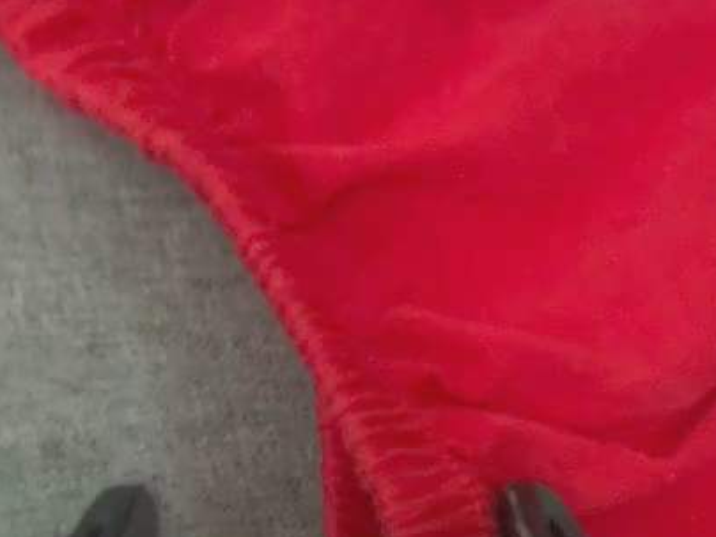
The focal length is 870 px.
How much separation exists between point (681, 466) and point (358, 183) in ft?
0.194

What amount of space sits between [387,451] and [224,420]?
2.2cm

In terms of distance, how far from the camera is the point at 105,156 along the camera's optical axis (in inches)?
4.40

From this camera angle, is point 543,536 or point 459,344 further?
point 459,344

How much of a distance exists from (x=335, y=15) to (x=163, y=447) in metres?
0.059

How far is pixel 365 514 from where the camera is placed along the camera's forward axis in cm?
10.2

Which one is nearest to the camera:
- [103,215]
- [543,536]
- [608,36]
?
[543,536]

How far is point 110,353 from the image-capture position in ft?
0.339

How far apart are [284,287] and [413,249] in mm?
23

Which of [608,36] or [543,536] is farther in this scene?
[608,36]

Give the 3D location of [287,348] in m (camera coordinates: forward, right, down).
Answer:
(0.112, -0.009, 0.010)

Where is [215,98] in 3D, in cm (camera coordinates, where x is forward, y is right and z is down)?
(11.2, -1.8, -2.1)

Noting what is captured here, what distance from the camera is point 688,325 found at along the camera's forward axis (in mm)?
120

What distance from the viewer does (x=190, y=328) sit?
0.108 meters

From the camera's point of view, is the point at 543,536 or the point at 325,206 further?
the point at 325,206

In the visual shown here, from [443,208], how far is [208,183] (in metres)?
0.033

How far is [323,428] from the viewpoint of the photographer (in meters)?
0.105

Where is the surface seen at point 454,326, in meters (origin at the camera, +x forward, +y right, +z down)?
(0.112, 0.012, 0.008)

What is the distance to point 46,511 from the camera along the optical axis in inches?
3.75

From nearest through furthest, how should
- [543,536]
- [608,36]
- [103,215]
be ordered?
[543,536] → [103,215] → [608,36]

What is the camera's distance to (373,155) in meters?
0.114

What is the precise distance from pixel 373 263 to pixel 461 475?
3.0cm

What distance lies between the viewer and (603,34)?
13.2 cm
